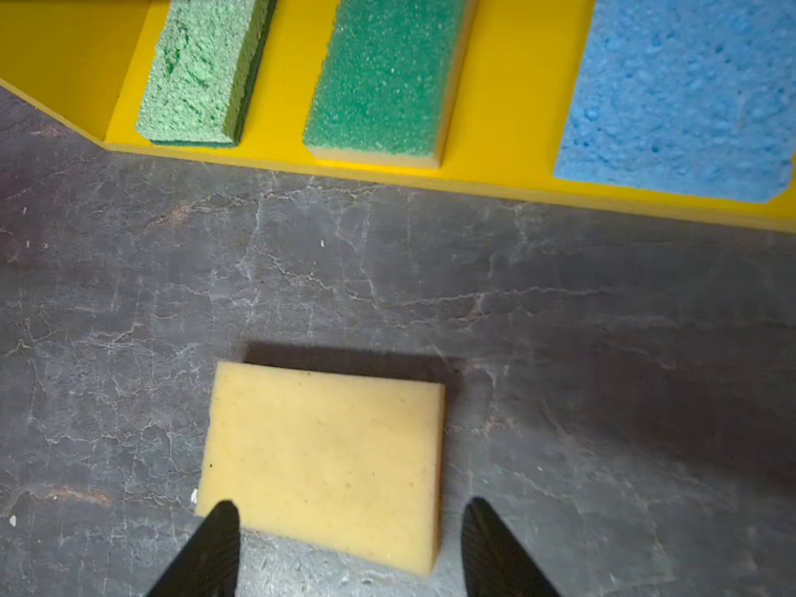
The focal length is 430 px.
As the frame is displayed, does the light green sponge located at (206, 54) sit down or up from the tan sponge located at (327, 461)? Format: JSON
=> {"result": "up"}
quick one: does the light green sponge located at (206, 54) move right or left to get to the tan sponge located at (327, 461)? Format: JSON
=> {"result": "right"}
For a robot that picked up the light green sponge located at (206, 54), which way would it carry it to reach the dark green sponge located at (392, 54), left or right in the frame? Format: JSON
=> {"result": "right"}
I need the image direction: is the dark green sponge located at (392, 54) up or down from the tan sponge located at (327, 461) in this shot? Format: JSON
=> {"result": "up"}
